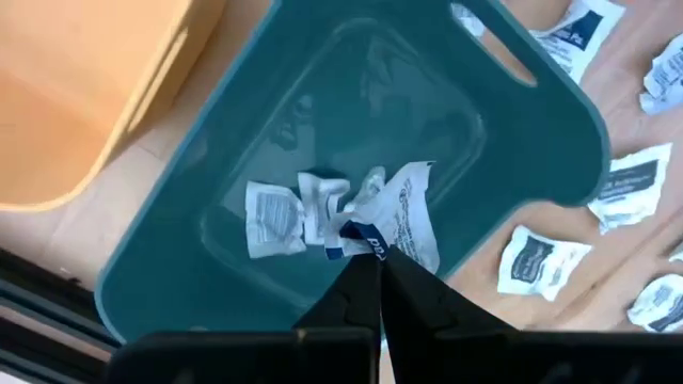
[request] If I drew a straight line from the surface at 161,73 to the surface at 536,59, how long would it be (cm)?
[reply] 13.5 centimeters
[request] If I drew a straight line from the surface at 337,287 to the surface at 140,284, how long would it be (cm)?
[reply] 13.7 centimeters
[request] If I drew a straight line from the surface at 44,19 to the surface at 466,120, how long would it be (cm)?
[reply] 22.8 centimeters
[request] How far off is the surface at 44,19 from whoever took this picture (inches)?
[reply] 6.8 inches
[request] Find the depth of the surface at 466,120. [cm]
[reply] 20.0 centimeters
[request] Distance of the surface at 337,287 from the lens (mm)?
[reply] 75 millimeters
